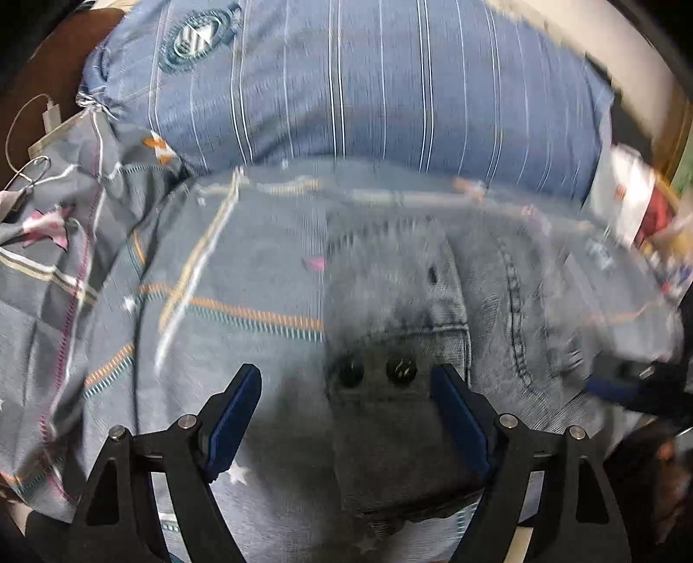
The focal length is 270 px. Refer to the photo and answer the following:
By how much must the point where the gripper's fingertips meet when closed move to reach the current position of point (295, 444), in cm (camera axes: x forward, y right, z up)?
(1.1, -3.0, -5.5)

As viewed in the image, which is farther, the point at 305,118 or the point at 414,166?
the point at 414,166

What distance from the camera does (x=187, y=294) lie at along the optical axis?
0.202 m

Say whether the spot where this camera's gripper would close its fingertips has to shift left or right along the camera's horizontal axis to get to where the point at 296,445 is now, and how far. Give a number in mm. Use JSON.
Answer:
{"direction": "left", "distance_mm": 29}

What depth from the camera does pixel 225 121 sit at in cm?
33.4

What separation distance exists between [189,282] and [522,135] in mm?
636

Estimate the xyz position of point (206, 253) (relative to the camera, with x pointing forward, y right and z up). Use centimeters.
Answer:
(23.7, -13.8, 4.2)

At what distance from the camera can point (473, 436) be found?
6.8 cm

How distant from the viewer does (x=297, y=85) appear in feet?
1.054

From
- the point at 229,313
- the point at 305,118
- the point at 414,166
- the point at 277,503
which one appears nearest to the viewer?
the point at 277,503

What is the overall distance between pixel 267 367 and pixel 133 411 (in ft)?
0.383

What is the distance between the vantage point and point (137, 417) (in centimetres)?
13.6

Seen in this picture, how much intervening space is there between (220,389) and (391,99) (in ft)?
1.538

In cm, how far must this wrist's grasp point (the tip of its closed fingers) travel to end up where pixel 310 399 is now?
4.6

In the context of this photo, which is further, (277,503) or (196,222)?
(196,222)

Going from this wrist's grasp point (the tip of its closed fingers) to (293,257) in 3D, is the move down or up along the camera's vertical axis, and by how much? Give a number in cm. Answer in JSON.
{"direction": "up", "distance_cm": 7.0}

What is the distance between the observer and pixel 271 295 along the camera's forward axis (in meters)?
0.207

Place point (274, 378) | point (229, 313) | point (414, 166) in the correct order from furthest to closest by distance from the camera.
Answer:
point (414, 166), point (229, 313), point (274, 378)

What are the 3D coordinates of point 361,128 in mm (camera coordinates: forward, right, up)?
(384, 28, 282)

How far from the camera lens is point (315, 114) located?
0.357 metres

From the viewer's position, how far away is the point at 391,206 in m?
0.296

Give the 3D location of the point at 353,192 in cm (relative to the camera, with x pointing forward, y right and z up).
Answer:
(31.6, 1.0, 13.0)

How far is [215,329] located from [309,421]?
9.9 cm

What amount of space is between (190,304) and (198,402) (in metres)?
0.085

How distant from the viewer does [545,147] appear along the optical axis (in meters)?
0.402

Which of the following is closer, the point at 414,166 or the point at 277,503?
the point at 277,503

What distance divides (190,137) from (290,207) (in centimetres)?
26.4
